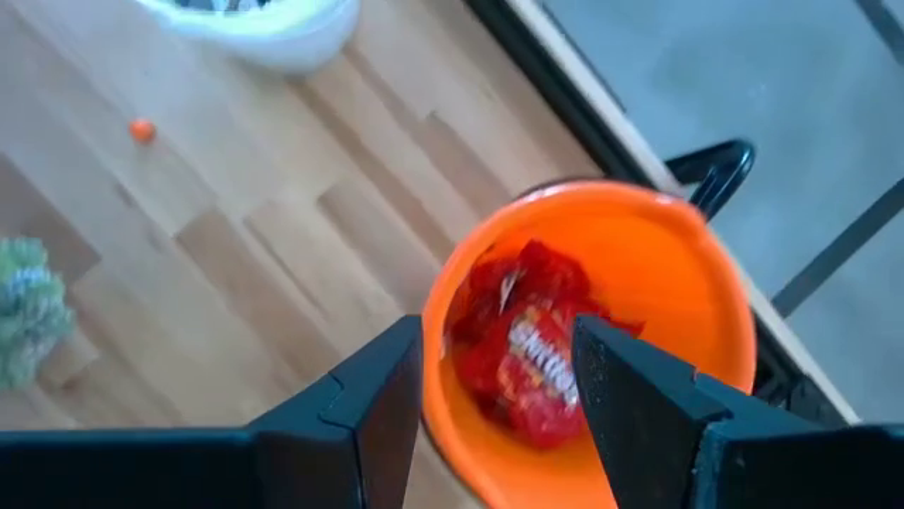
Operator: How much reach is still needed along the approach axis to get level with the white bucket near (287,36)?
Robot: Around 17.1 centimetres.
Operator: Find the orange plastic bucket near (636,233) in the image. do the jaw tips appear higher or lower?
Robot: Lower.
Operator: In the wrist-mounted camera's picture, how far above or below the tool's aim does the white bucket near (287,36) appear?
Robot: 7.9 centimetres up.
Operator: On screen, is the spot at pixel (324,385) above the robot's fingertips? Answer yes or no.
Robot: No.
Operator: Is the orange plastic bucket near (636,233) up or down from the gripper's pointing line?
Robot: Down.
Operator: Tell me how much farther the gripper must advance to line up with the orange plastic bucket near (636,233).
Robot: Around 14.6 centimetres.
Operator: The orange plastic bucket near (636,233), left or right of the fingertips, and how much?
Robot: 8.6 centimetres right.
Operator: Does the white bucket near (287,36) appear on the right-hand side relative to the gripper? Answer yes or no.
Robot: No.
